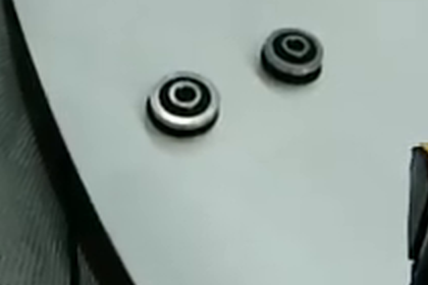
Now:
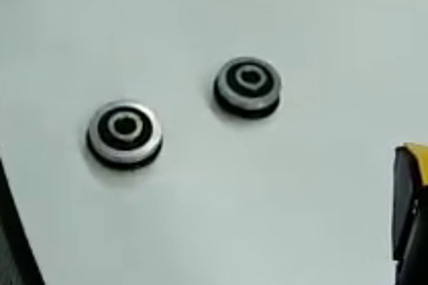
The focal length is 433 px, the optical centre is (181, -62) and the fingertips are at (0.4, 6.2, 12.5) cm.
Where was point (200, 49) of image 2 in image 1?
[243, 23]
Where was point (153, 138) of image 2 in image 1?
[211, 105]
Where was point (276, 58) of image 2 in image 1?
[314, 28]
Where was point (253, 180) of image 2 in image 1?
[304, 144]
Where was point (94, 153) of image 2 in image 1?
[156, 122]
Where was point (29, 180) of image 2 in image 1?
[93, 152]
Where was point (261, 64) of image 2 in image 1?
[304, 33]
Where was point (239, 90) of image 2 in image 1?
[285, 57]
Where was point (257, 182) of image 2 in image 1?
[309, 143]
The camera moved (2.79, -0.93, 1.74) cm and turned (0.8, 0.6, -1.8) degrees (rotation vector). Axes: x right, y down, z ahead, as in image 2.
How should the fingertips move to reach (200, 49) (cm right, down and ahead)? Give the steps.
Same point in image 1: (243, 23)
Lens distortion: small
Without the rotation = (243, 23) rotated by (-0.8, -0.6, 1.8) degrees = (236, 31)
Disparity in x = 236 - 200 = 36 px
Pixels from centre = 236 - 181 = 55 px
Depth = (focal length * move right - pixels from centre * move ahead) / disparity = (433 * 2.79 - 55 * 1.74) / 36 = (1208.07 - 95.7) / 36 = 1112.37 / 36 = 30.9 cm
Right of the camera ~ 1.4 cm
Down from the camera ~ 8.1 cm
From the fingertips = (right, down, depth) - fingertips = (1.4, 8.1, 30.9) - (0.4, 6.2, 12.5) = (1.0, 1.9, 18.4) cm
Between the fingers? no
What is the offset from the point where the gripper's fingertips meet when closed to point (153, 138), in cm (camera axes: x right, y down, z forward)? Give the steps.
Same point in image 1: (211, 105)
Lens distortion: too large to triangulate
Depth ~ 22.4 cm
Right of the camera ~ -1.6 cm
Down from the camera ~ 11.2 cm
From the fingertips = (right, down, depth) - fingertips = (-1.6, 11.2, 22.4) - (0.4, 6.2, 12.5) = (-2.0, 5.0, 9.9) cm
Between the fingers? no
